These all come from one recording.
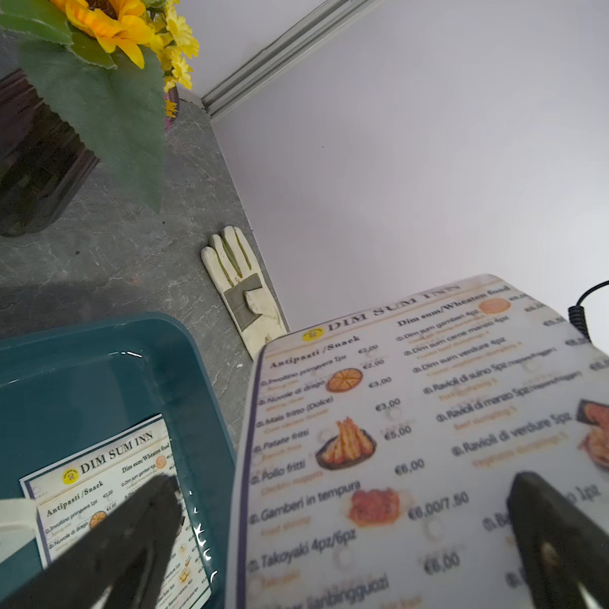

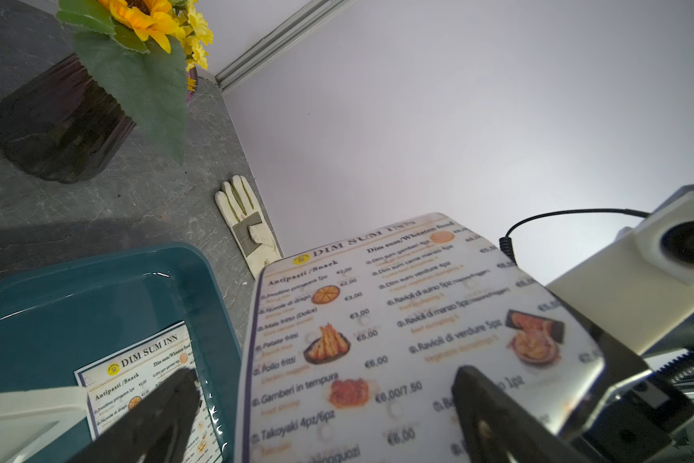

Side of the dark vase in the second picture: left.
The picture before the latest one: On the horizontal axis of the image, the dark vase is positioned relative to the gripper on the left.
